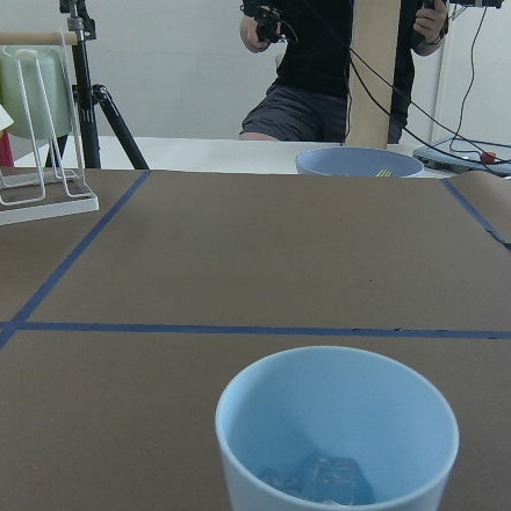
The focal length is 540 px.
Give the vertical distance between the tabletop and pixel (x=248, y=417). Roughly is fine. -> It's 3 in up.
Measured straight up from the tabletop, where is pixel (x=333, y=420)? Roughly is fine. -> Its height is 2 in.
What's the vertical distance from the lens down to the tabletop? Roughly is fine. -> The camera is at 8 in.
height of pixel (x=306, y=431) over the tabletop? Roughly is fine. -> It's 2 in up.
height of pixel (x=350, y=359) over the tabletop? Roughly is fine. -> It's 3 in up.
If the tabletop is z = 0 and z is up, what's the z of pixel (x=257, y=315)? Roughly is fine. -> It's 0 in up.
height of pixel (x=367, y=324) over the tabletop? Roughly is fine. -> Its height is 0 in.
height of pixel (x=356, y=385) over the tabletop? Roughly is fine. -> It's 3 in up.
